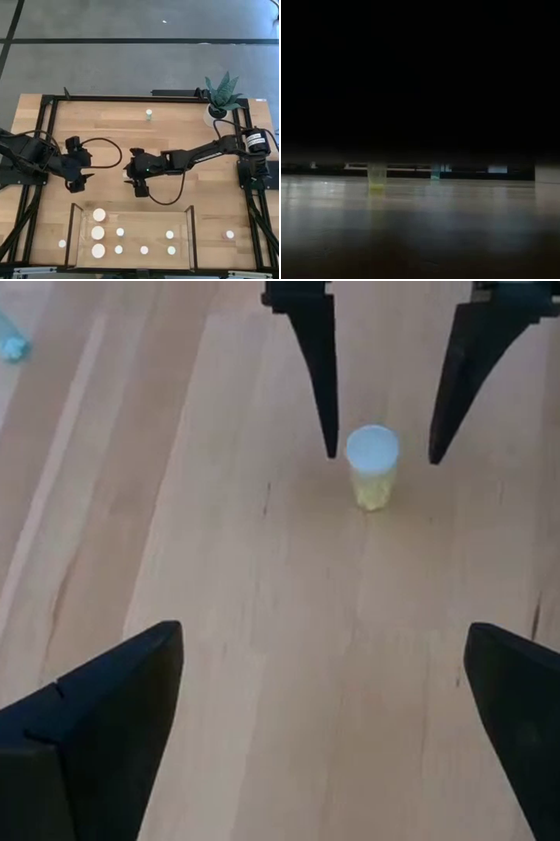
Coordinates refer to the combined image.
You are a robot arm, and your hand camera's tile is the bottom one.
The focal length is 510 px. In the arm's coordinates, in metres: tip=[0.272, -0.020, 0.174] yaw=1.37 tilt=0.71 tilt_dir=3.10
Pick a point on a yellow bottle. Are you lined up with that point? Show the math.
Yellow bottle: pixel (374, 466)
Where the gripper would land if lowered vertically: (343, 712)
Error right in the image ≈ 0.023 m
Error up in the image ≈ 0.113 m
Image right, in the arm's axes = (cos(yaw), sin(yaw)) = (cos(1.37), sin(1.37)) = (0.199, 0.980)
Image up, in the arm's axes = (-sin(yaw), cos(yaw)) = (-0.980, 0.199)
Move = error right * image right + error up * image up = 0.023 * (0.199, 0.980) + 0.113 * (-0.980, 0.199) = (-0.106, 0.045) m
New position = tip + move = (0.272, -0.020) + (-0.106, 0.045) = (0.166, 0.025) m
Distance to move = sqrt((-0.106)^2 + 0.045^2) = 0.115 m
Lined up (within 0.02 m)? 0.115 >= 0.02, so no
